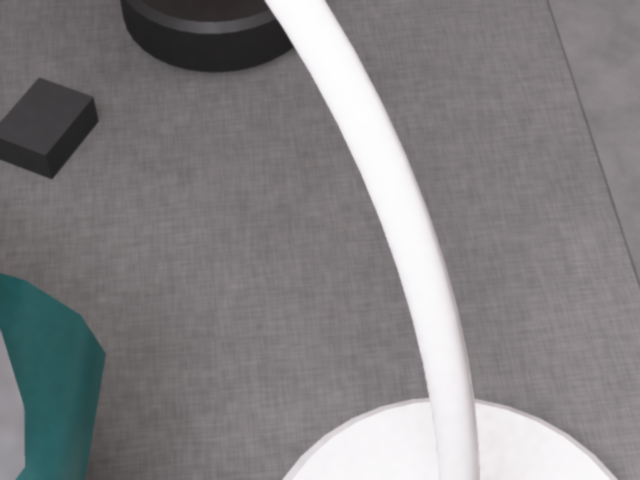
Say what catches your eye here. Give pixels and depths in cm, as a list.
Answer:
- block (46,127): 62.2 cm

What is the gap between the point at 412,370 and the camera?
1.820ft

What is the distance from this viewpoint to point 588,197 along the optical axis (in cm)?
61.4

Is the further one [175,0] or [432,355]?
[175,0]

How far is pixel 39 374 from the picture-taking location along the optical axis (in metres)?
0.37

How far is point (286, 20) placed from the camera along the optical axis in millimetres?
343

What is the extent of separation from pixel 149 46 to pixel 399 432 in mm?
263

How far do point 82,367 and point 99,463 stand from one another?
154 millimetres

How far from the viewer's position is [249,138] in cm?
64.0

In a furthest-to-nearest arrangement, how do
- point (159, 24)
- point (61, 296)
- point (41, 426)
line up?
point (159, 24), point (61, 296), point (41, 426)

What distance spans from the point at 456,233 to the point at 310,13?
0.900 feet

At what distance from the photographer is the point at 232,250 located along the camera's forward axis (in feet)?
1.96

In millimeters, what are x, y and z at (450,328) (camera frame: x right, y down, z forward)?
(38, 26, 377)

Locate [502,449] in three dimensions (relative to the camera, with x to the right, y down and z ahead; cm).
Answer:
(7.3, 8.3, 51.0)

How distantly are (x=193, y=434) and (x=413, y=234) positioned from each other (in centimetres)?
21.2

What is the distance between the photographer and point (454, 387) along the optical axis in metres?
0.39

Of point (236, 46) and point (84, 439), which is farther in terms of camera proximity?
point (236, 46)

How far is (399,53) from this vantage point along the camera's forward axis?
676mm
